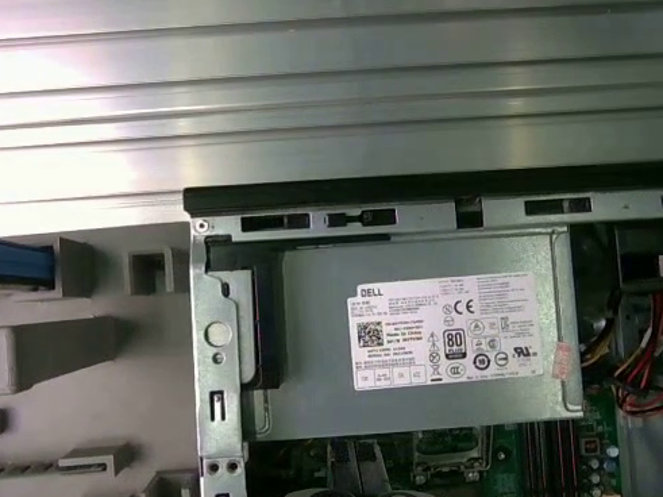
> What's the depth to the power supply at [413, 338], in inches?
About 8.5 inches
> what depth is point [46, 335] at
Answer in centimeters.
About 25.7 centimeters
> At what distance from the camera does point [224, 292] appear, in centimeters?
About 20.1 centimeters
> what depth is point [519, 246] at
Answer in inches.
About 8.6 inches
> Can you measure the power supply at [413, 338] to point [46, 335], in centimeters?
About 17.8 centimeters
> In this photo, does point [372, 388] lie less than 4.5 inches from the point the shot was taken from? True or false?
False
